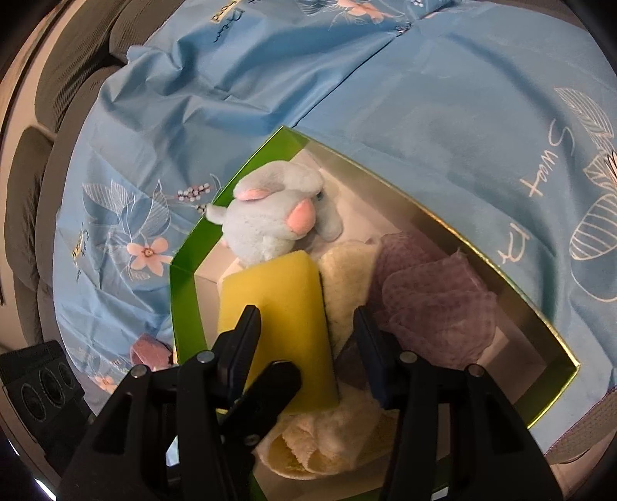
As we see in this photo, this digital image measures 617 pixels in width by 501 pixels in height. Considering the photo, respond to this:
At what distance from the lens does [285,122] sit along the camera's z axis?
1.070 feet

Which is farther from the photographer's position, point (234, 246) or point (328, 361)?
point (234, 246)

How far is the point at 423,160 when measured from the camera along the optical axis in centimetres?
16.3

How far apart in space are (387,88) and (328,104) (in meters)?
0.097

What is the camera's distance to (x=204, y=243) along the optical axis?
0.244 metres

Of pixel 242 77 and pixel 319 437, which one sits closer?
pixel 319 437

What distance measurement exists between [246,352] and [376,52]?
0.421m

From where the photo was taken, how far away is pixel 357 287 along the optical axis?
4.74 inches

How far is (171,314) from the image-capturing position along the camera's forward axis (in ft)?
0.617

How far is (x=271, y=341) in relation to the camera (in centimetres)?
11.0

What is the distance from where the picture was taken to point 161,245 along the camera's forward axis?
13.49 inches

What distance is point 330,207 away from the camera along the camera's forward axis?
206 mm

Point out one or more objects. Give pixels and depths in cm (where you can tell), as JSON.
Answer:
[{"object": "sponge", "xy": [278, 308], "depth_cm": 11.8}, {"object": "purple mesh cloth", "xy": [435, 308]}]

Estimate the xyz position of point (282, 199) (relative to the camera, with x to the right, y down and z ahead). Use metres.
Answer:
(-0.018, -0.033, 0.148)

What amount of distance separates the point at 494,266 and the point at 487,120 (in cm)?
14.3

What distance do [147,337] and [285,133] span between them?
481 mm

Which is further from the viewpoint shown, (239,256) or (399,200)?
(239,256)

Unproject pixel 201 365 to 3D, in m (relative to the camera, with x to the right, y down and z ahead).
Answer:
(-0.038, 0.040, 0.070)
